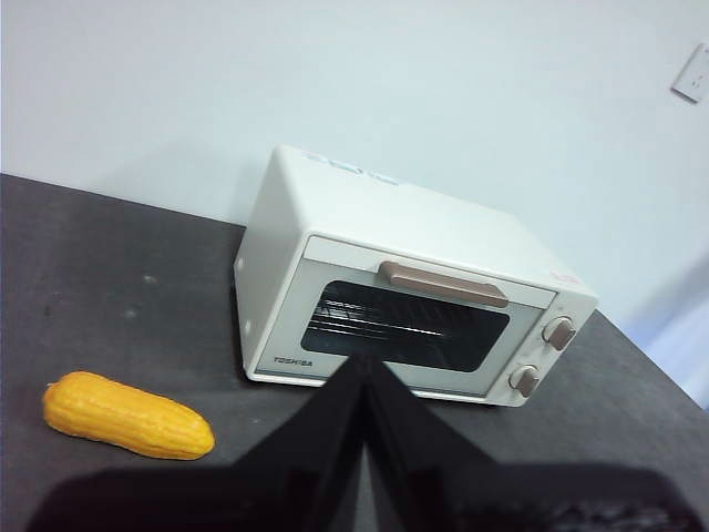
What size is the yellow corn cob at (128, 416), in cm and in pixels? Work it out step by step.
Real size ≈ 13.4 cm
Endpoints: (44, 394), (213, 440)
Apparent size = sqrt((213 - 44)^2 + (440 - 394)^2) = 175 px
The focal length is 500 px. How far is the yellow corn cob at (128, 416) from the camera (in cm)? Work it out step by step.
Depth = focal length * real size / apparent size = 500 * 13.4 / 175 = 38.3 cm
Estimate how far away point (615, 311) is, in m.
1.260
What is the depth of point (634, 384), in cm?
88.9
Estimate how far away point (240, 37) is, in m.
0.666
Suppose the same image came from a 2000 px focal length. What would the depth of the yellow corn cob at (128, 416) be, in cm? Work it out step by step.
Depth = focal length * real size / apparent size = 2000 * 13.4 / 175 = 153.1 cm
